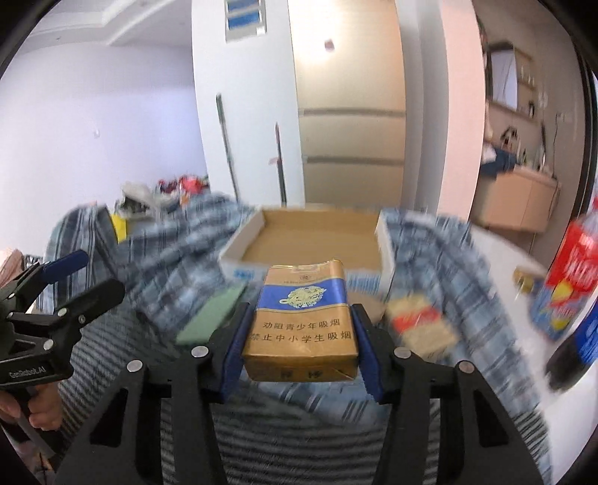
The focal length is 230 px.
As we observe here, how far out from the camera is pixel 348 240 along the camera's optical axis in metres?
0.415

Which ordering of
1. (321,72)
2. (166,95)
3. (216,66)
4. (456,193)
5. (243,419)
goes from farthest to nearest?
1. (166,95)
2. (216,66)
3. (456,193)
4. (321,72)
5. (243,419)

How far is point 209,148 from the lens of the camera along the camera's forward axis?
1686 mm

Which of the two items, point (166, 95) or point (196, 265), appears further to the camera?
point (166, 95)

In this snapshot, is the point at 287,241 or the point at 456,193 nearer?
the point at 287,241

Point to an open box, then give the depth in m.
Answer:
(385,239), 0.333 m

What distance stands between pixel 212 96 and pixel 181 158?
74.26 inches

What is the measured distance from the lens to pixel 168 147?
8.761ft

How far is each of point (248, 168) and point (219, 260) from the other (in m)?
1.581

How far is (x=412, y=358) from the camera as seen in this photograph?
0.068 m

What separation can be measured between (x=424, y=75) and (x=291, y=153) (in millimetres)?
1146

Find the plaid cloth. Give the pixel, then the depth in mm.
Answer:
[176, 257], 369 mm

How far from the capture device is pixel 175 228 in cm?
43.7

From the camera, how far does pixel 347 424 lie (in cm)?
14.8

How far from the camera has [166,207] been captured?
57.5cm

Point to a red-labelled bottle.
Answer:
[576,284]

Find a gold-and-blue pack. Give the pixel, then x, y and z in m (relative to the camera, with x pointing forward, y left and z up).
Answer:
(304,321), at (0.106, -0.003, -0.034)

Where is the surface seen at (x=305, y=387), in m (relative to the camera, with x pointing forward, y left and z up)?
(0.194, -0.007, -0.134)

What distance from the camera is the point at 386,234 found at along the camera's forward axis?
0.343 meters

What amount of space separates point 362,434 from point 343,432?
0.050ft

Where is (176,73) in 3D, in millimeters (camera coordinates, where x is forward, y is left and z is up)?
(2315, 1811, 2638)
